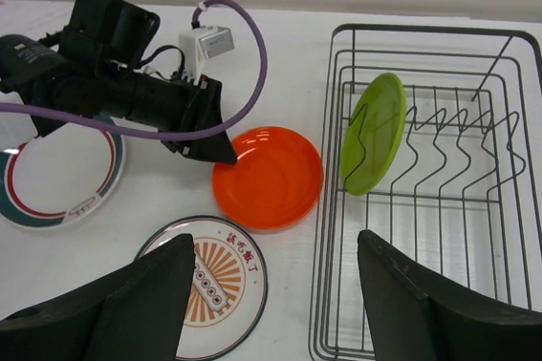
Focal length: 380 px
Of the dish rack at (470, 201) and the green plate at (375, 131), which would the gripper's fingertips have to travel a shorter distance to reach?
green plate
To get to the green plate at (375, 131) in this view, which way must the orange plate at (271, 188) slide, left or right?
right
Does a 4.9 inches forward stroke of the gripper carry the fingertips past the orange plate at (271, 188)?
No
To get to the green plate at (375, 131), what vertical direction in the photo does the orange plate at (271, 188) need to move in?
up
